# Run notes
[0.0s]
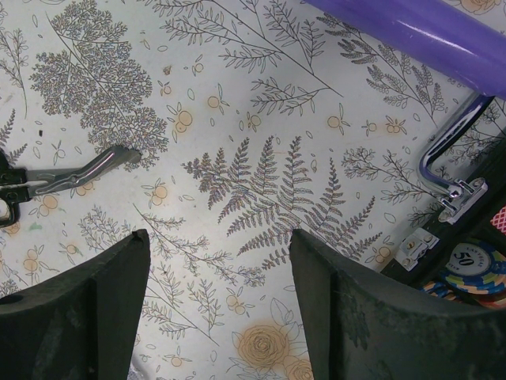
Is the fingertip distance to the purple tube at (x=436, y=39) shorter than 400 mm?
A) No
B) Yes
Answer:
B) Yes
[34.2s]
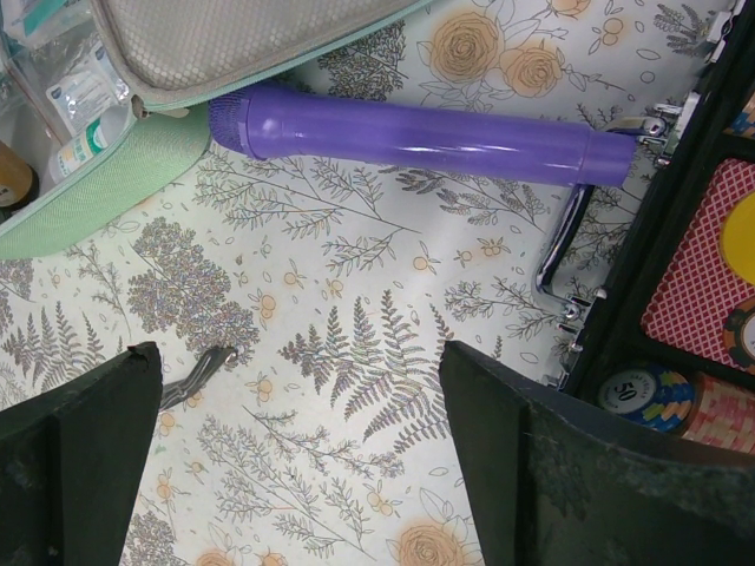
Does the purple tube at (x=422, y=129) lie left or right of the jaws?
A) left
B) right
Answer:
B) right
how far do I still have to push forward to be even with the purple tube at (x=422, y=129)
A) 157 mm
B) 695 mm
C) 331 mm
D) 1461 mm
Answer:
A) 157 mm
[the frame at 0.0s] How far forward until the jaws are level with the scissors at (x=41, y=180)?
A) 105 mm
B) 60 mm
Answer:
A) 105 mm
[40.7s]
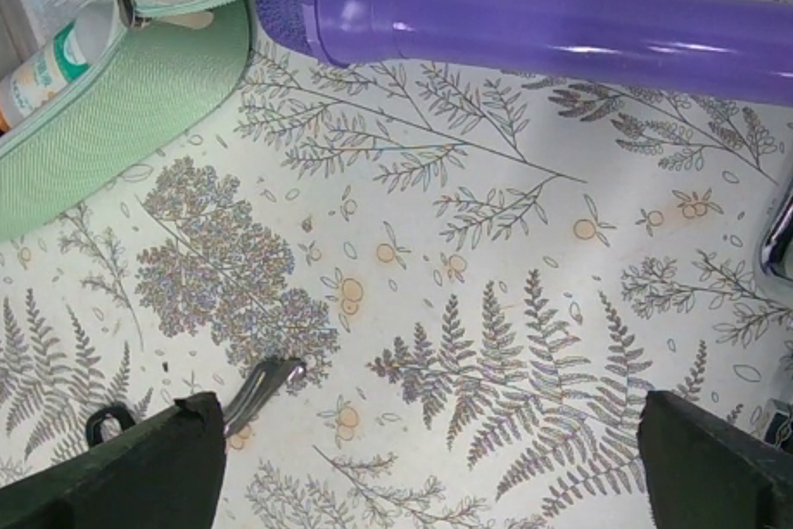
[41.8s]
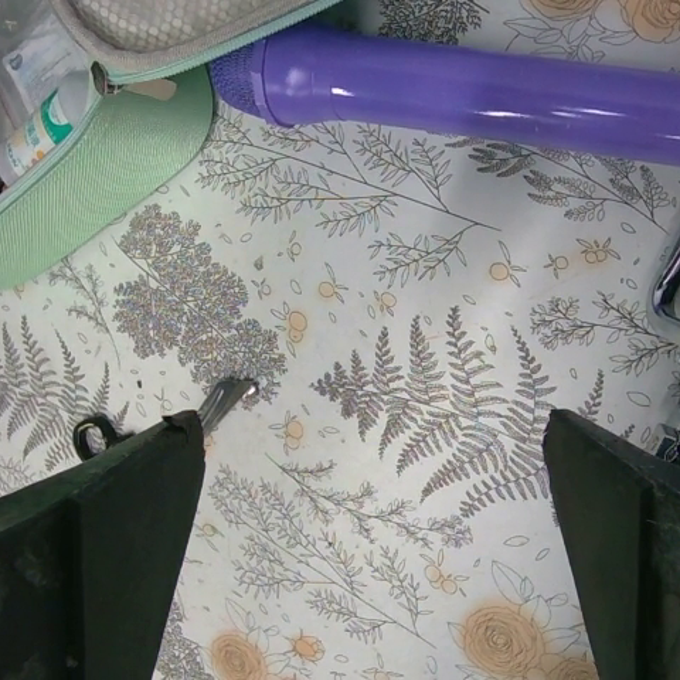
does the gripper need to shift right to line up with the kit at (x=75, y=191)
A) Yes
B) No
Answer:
B) No
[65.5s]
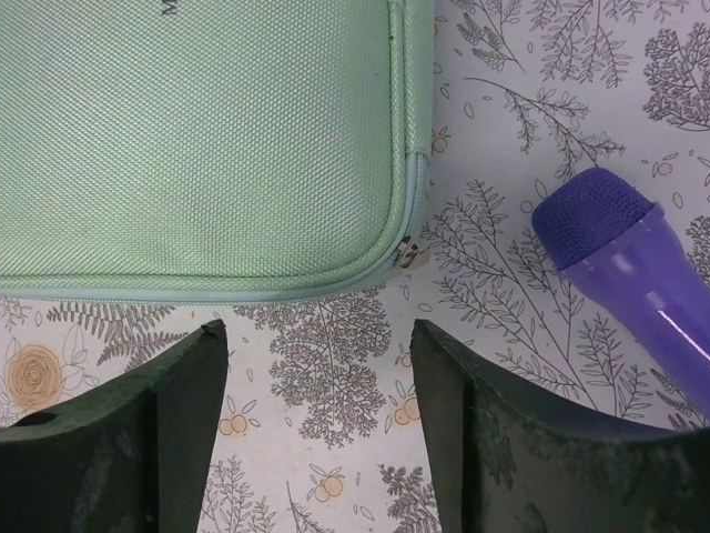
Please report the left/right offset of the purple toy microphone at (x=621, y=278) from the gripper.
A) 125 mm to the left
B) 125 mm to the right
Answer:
B) 125 mm to the right
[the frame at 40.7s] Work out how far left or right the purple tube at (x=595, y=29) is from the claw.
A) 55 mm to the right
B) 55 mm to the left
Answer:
A) 55 mm to the right
